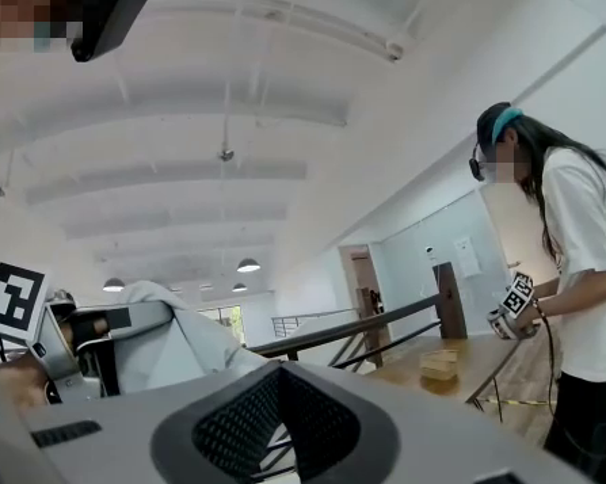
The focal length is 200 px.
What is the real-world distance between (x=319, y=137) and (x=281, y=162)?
87.6 centimetres

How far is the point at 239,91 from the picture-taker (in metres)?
2.267

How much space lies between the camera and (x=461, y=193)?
3.266m

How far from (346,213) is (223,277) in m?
6.016

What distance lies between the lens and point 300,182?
461.0cm

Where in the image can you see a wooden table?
(481, 365)

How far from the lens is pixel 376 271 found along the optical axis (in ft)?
16.980

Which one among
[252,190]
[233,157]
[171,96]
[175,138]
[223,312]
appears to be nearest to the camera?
[171,96]

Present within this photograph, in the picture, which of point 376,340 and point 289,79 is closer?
point 289,79

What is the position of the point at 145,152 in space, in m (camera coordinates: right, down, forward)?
(-2.514, -1.554, 2.699)

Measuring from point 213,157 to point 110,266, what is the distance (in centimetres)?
527.3

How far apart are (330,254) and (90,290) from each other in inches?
305.25

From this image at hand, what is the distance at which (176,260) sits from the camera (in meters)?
6.028

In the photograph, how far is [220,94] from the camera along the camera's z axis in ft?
7.308

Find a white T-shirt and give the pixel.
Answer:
(586, 231)

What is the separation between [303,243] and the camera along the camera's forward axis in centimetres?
501.9

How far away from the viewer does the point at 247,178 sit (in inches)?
151.44

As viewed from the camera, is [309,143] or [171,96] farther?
[309,143]

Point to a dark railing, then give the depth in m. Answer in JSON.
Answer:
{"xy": [370, 323], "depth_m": 1.411}

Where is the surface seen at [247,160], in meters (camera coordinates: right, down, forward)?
(-1.000, -1.529, 3.629)
